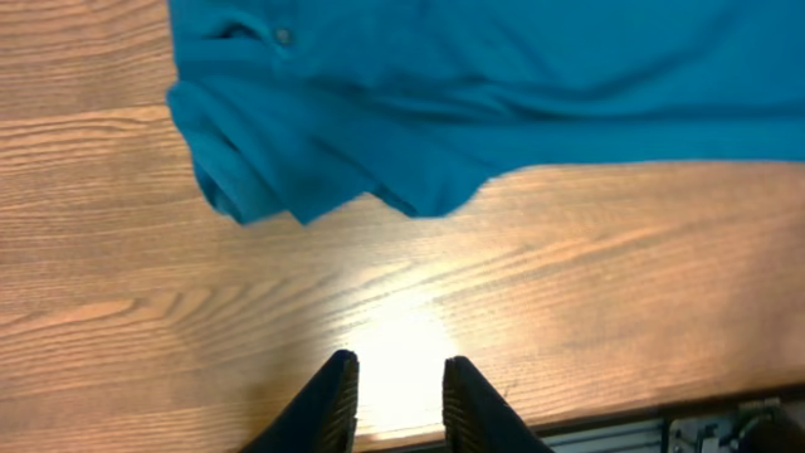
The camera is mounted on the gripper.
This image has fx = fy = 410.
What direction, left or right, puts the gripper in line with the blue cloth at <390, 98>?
Left
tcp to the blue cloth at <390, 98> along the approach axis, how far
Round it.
Around 28 cm
